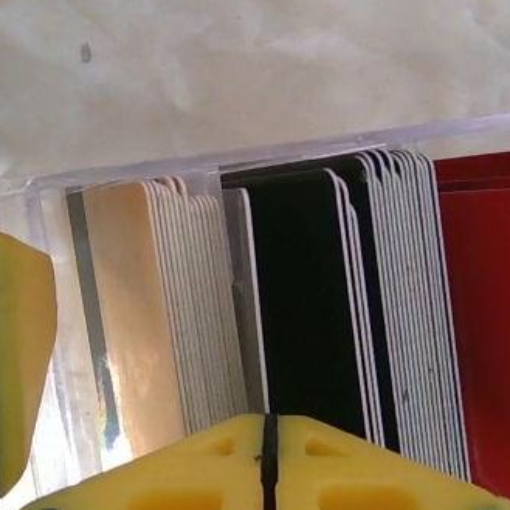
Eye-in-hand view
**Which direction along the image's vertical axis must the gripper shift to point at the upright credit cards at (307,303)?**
Up.

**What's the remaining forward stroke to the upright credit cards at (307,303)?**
16mm.

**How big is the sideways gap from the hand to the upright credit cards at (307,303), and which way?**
6mm to the right.

